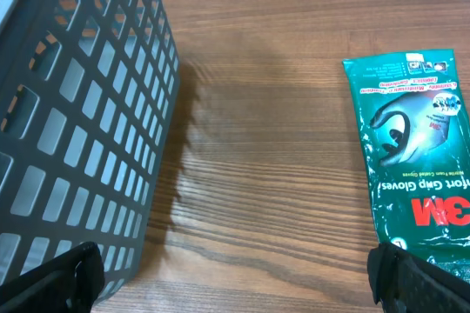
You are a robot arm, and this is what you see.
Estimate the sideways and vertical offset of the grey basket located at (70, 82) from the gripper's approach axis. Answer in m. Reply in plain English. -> Aligning the claw with the grey basket located at (70, 82) in the end effector's frame takes 0.108 metres to the left and 0.037 metres up.
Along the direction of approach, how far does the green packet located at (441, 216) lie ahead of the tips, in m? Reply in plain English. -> The forward offset of the green packet located at (441, 216) from the gripper's fingertips along the approach axis is 0.172 metres.
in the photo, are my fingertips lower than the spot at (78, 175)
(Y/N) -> Y.
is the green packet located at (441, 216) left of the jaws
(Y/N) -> N.
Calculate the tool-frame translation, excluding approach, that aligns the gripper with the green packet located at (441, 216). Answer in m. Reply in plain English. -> The sideways and vertical offset from the gripper's axis to the green packet located at (441, 216) is 0.217 metres to the right and 0.117 metres down.
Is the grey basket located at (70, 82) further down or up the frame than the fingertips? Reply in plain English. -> The grey basket located at (70, 82) is further up in the frame.
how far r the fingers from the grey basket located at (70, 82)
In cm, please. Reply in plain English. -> The Euclidean distance from the gripper fingertips to the grey basket located at (70, 82) is 15.8 centimetres.
